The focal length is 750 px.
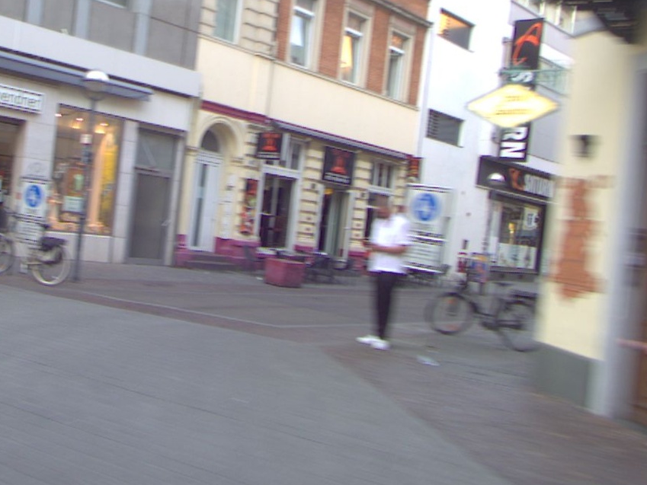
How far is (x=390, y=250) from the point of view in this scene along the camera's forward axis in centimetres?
986

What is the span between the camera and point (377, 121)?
82.1 ft

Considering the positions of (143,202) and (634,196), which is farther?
(143,202)

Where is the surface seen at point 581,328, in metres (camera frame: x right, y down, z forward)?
(2.45, 0.80, 7.98)

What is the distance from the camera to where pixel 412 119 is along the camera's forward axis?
87.3 ft

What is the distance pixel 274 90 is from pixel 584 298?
14364 mm

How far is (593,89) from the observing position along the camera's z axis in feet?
26.7

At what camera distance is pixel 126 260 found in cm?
1756

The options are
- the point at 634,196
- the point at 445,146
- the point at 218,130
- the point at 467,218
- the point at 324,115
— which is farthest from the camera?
the point at 467,218

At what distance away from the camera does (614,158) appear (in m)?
7.76

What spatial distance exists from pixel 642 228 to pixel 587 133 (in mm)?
1166

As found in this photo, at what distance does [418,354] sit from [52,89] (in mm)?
9823

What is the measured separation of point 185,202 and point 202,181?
120 cm

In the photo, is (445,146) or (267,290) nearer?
(267,290)

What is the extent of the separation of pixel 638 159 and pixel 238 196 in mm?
13754

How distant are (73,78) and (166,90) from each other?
277 centimetres

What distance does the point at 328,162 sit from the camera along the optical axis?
23.3 meters

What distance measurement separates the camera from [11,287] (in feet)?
36.9

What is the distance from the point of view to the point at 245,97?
65.7 ft

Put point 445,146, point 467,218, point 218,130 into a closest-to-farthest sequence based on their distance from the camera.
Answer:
point 218,130 < point 445,146 < point 467,218

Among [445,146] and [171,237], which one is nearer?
[171,237]

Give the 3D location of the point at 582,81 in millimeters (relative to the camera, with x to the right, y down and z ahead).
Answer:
(2579, -1588, 8287)

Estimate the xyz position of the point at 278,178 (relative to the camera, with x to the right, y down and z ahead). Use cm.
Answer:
(-142, -188, 2294)
